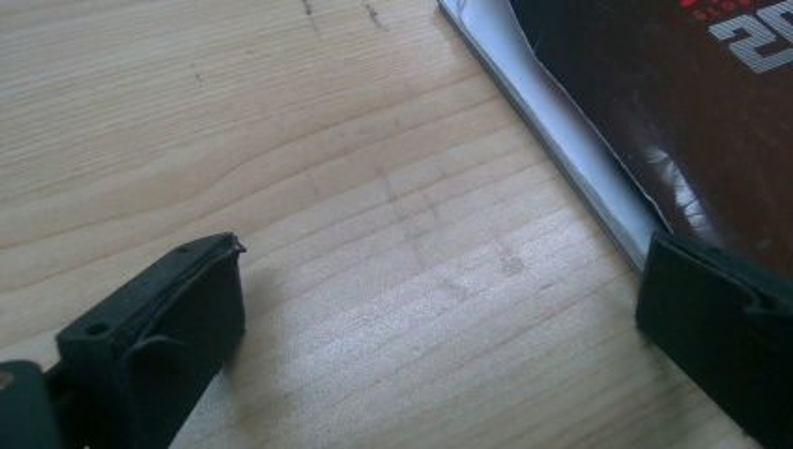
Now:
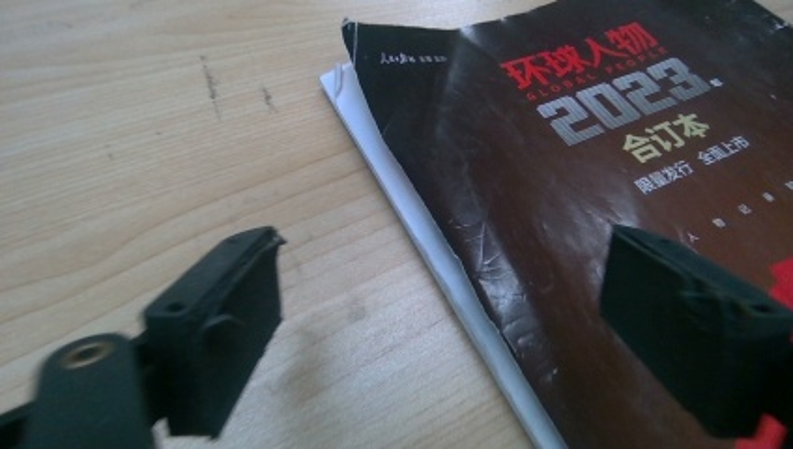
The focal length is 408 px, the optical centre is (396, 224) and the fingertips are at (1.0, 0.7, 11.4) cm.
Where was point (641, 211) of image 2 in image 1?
out of view
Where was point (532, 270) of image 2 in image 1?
[740, 220]
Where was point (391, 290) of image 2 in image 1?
[552, 240]
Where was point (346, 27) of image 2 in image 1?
out of view
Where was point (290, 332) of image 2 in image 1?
[433, 285]
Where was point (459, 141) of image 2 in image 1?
[622, 64]
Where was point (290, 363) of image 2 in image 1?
[437, 323]
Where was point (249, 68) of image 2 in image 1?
out of view
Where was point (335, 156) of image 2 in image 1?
[463, 81]
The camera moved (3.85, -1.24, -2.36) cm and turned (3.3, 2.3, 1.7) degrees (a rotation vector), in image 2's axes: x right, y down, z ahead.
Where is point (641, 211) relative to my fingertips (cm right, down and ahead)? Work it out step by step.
Same point in image 1: out of view, so can't triangulate
Depth by eye ≈ 13.9 cm
Right of the camera = (x - centre x) × depth / focal length = (641 - 396) × 13.9 / 408 = 8.3 cm
Down from the camera = (y - centre y) × depth / focal length = (211 - 224) × 13.9 / 408 = -0.4 cm
From the fingertips = (right, down, depth) - fingertips = (8.3, -0.4, 13.9) - (1.0, 0.7, 11.4) = (7.3, -1.1, 2.5) cm
Would closing now pinch that exact spot? no
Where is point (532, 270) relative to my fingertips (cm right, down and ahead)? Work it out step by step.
Same point in image 1: (740, 220)
Lens distortion: small
Without the rotation = (740, 220) rotated by (-3.3, -2.3, -1.7) degrees = (713, 234)
Shift in x = 713 - 532 = 181 px
Pixels from centre = 713 - 396 = 317 px
Depth = (focal length × move right - pixels from centre × move ahead) / shift = (408 × 3.85 - 317 × (-2.36)) / 181 = (1570.8 - (-748.12)) / 181 = 2318.92 / 181 = 12.8 cm
Right of the camera = (x - centre x) × depth / focal length = (532 - 396) × 12.8 / 408 = 4.3 cm
Down from the camera = (y - centre y) × depth / focal length = (270 - 224) × 12.8 / 408 = 1.4 cm
From the fingertips = (right, down, depth) - fingertips = (4.3, 1.4, 12.8) - (1.0, 0.7, 11.4) = (3.3, 0.7, 1.4) cm
Would closing now pinch that exact spot? maybe
